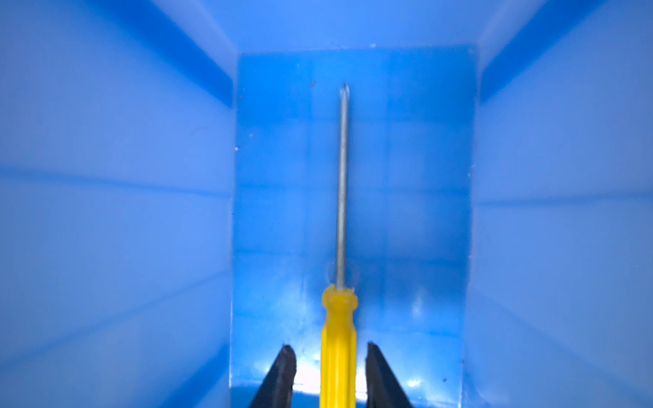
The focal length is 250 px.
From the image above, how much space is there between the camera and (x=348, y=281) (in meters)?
0.13

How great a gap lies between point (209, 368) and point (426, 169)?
0.467ft

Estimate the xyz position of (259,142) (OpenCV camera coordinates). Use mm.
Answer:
(-37, -31, 136)

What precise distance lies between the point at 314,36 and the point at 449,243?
11.5 cm

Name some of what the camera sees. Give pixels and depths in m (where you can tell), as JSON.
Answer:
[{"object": "screwdriver", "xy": [341, 232], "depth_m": 0.129}, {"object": "bin", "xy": [98, 213]}]

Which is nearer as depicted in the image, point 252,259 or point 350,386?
point 350,386

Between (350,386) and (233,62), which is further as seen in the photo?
(233,62)

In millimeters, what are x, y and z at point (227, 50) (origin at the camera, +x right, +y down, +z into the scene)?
(-49, -71, 125)

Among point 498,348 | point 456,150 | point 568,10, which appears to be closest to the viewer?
point 568,10

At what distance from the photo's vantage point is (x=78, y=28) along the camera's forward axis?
0.213 feet

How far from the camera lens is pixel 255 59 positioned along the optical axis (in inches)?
5.29

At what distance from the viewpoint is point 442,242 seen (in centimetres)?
12.4

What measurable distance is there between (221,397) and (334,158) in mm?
134

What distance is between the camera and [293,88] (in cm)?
13.3

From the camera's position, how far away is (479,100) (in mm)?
119

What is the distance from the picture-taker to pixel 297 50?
0.13 m

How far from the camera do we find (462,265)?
4.81 inches

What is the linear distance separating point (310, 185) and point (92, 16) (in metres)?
0.09
